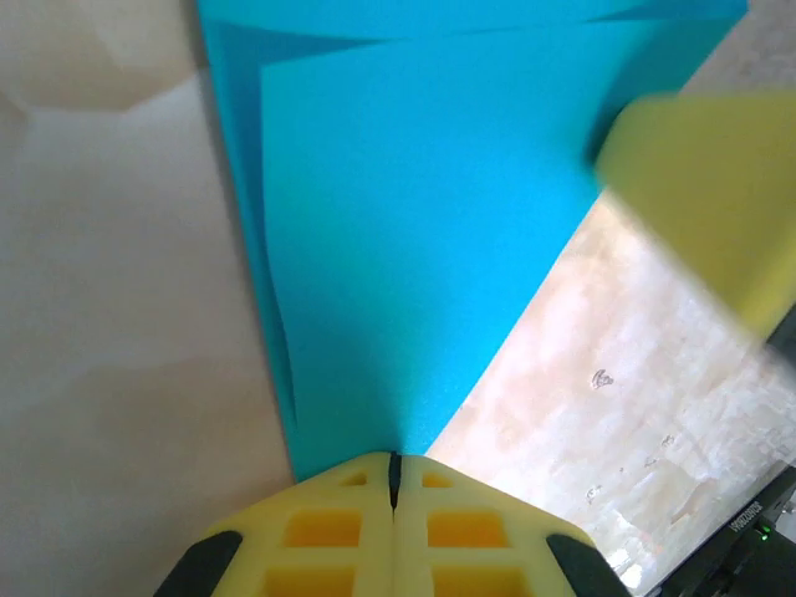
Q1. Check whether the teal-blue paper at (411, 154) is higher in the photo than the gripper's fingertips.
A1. yes

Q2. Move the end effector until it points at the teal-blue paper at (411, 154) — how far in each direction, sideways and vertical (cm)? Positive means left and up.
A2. [0, 6]

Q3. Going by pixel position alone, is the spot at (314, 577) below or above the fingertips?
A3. below

